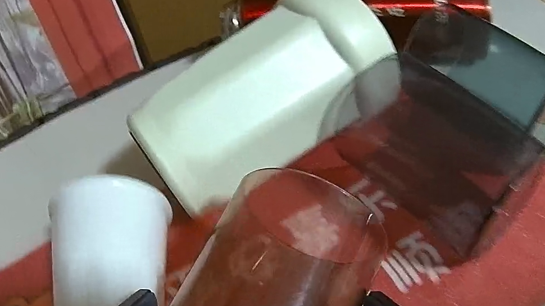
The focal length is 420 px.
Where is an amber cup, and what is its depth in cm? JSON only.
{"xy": [273, 286], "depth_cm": 12.2}
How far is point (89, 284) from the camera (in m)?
0.159
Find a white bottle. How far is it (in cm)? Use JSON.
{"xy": [262, 95], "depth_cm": 18.9}
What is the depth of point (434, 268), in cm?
18.5
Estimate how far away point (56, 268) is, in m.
0.165
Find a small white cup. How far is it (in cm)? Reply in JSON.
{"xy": [107, 241], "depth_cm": 16.9}
